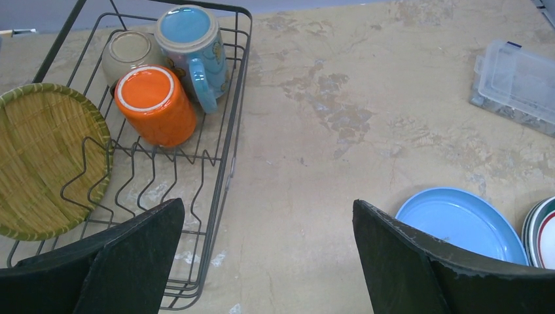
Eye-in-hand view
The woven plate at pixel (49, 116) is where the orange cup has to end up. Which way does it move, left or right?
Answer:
left
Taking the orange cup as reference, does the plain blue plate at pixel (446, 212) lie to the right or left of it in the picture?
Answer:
right
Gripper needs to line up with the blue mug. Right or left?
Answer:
left
